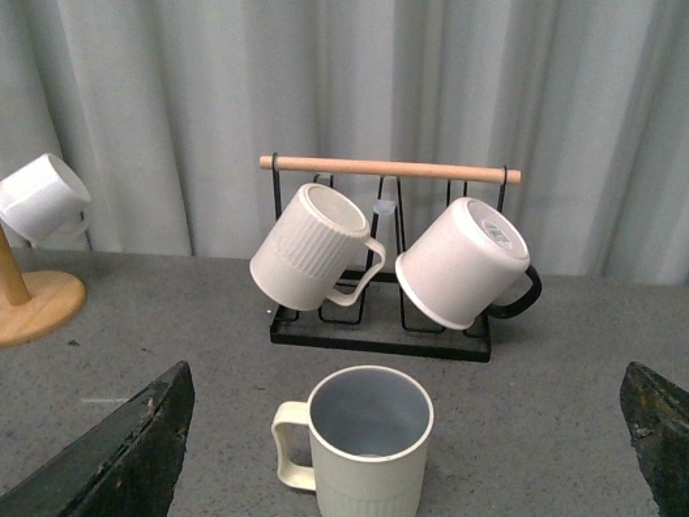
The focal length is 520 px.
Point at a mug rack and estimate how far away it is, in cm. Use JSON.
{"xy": [384, 323], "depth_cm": 57.1}
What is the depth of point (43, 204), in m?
0.510
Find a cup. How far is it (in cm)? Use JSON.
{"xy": [369, 415], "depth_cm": 40.0}
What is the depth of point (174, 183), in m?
0.651
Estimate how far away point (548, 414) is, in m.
0.461
